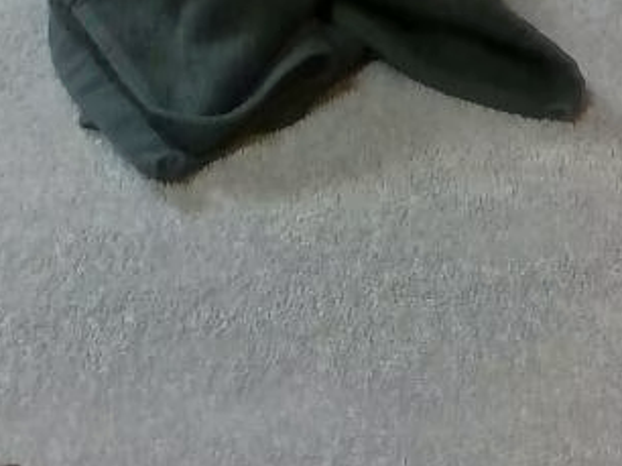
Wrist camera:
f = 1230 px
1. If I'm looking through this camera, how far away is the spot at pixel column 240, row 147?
498 millimeters, roughly.
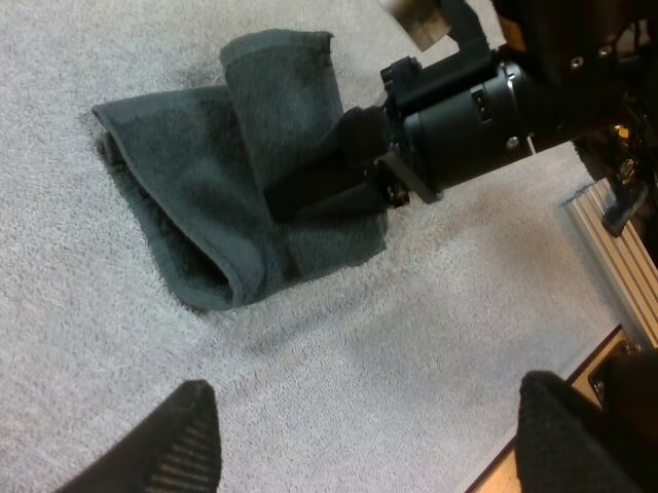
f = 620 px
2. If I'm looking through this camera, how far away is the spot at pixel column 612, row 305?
580 millimeters, roughly.
